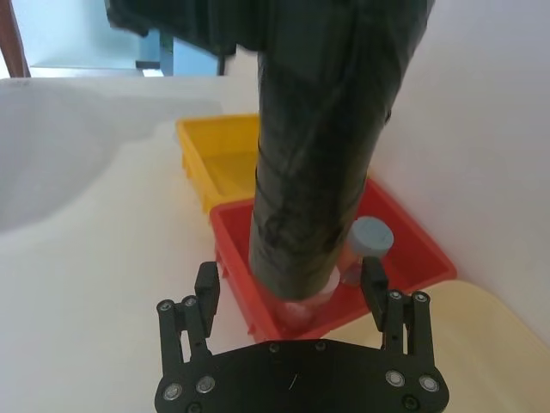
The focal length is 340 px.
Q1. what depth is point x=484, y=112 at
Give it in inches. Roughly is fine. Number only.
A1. 14

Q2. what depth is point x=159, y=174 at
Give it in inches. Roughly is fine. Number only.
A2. 19

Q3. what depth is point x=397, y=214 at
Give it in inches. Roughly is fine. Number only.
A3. 17

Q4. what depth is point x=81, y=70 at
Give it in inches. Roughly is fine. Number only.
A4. 83

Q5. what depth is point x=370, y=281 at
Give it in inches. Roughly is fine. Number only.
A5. 6

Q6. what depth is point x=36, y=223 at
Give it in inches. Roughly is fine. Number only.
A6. 16

